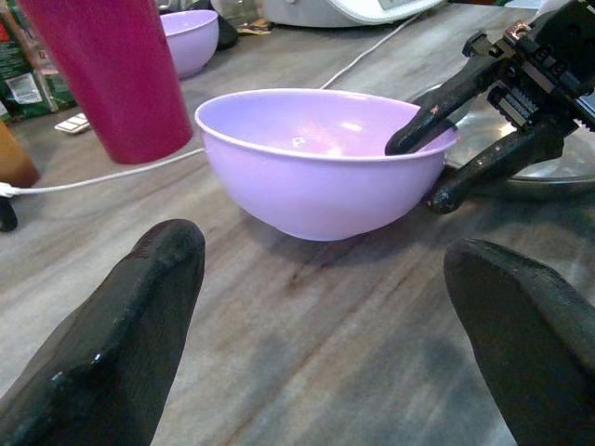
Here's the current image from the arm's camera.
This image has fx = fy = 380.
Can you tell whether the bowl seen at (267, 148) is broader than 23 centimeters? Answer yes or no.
no
